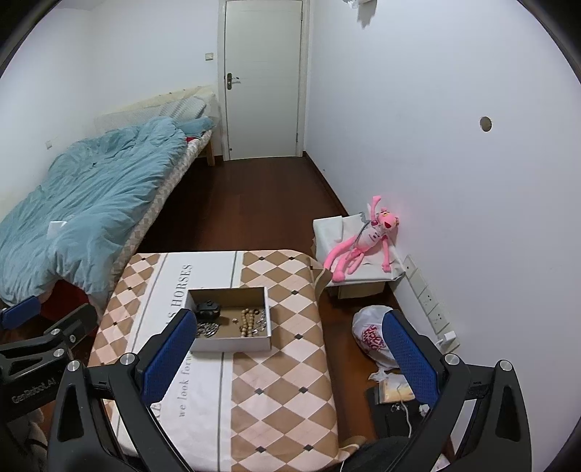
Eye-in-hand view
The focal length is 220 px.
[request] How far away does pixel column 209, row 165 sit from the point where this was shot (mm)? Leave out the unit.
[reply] 2334
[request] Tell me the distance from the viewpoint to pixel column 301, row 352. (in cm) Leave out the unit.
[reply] 43.0
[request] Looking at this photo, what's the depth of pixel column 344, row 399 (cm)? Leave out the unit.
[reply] 69.4
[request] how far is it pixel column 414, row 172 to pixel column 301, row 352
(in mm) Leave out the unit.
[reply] 763
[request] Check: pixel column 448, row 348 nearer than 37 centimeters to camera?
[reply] no
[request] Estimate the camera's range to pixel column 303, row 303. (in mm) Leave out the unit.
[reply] 522
